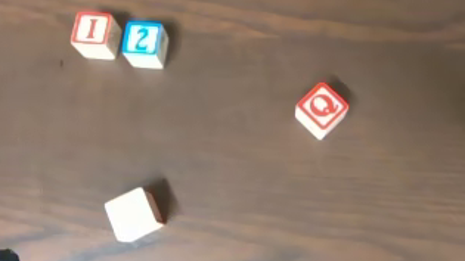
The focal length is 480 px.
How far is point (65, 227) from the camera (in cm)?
38.7
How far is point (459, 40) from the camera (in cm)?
41.4
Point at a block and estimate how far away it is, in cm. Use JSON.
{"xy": [322, 106], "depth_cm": 37.3}
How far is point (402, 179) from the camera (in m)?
0.383
